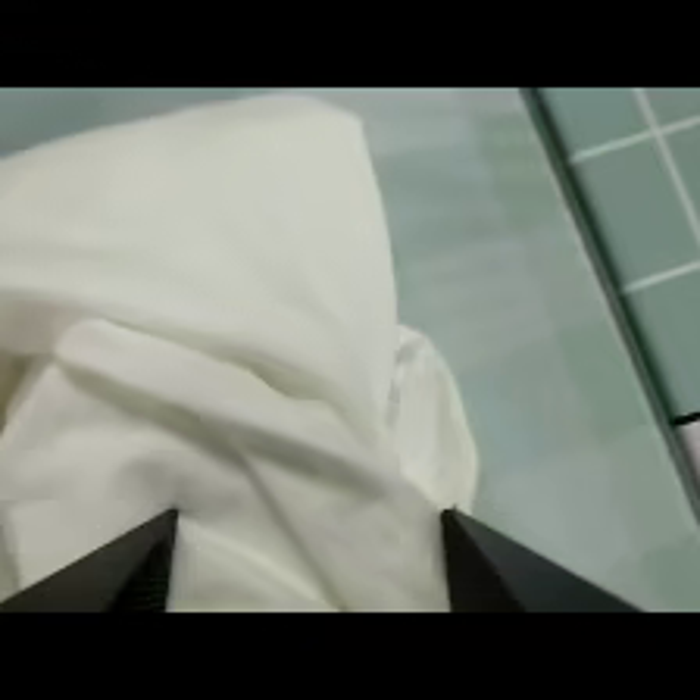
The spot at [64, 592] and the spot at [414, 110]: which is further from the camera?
the spot at [414, 110]

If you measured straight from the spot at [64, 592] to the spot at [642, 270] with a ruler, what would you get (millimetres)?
225 millimeters

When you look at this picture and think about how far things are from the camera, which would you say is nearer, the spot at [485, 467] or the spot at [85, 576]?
the spot at [85, 576]

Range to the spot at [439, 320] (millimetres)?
259 millimeters

